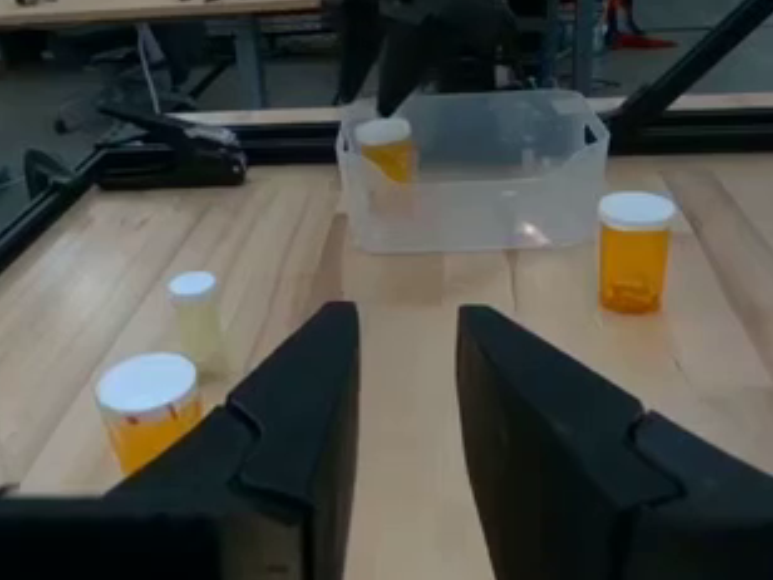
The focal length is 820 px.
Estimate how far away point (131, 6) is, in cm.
219.9
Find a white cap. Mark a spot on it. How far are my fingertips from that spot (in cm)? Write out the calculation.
Where the fingertips would meet: at (422, 351), depth ≈ 11.0 cm
White cap: at (633, 212), depth ≈ 49.7 cm
Ahead = object depth - fingertip depth = 49.7 - 11.0 = 38.7 cm
Right of the fingertips ≈ 16.5 cm
Down from the fingertips ≈ -1.7 cm
Total distance = sqrt(ahead^2 + right^2 + down^2) = sqrt(38.7^2 + 16.5^2 + (-1.7)^2) = 42.1 cm
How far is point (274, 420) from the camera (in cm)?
7.2
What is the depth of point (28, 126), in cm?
375.4
